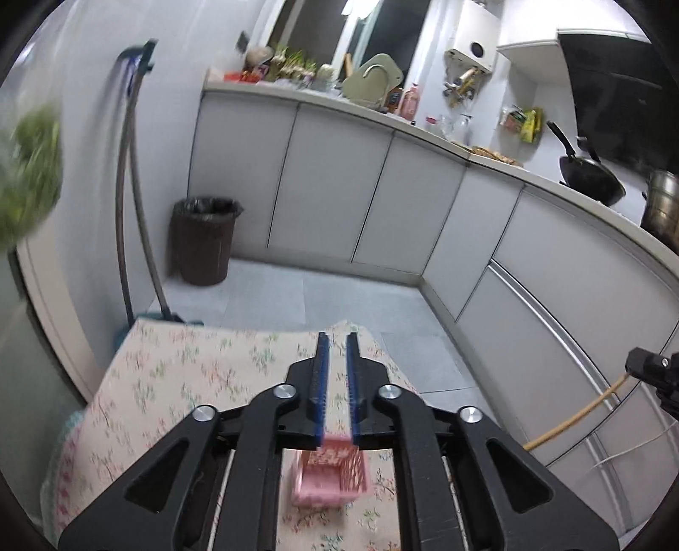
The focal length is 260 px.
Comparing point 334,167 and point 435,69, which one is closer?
point 334,167

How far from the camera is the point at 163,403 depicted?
11.26 inches

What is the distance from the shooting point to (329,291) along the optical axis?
3.807 ft

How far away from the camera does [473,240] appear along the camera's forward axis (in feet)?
3.30

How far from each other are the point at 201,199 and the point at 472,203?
1156 mm

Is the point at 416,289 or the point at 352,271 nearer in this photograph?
the point at 352,271

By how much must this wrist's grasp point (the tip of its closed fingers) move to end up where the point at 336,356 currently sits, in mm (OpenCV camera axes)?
(-5, 114, 346)

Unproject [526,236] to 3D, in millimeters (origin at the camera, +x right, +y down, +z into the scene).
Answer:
(645, -139, 728)

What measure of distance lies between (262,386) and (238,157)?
2.940 feet

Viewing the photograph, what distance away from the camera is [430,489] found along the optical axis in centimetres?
4.0

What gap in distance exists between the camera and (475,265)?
0.98m

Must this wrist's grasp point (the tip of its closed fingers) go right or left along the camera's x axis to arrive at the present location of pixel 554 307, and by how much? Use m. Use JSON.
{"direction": "right", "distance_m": 0.652}

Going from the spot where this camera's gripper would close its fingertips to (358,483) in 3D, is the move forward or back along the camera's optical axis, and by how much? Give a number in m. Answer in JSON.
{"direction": "forward", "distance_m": 0.086}

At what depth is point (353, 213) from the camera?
3.706ft

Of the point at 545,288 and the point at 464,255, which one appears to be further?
the point at 464,255

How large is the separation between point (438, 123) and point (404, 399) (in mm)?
1702

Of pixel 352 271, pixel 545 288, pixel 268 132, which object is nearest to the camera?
pixel 545 288

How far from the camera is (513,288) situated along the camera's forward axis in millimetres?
769

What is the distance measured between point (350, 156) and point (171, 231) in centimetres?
78.4

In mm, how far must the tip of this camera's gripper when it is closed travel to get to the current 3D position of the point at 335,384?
323

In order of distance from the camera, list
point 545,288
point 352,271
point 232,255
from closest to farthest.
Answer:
point 545,288 → point 232,255 → point 352,271

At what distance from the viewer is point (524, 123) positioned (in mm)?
1063

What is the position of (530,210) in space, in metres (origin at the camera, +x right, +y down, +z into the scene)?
(0.666, -0.232, 0.715)

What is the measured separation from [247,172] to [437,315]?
1089mm

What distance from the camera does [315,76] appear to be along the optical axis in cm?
122.9

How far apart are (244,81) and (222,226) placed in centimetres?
68.0

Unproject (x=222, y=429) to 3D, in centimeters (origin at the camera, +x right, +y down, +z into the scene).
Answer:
(-3.6, 4.7, 6.5)
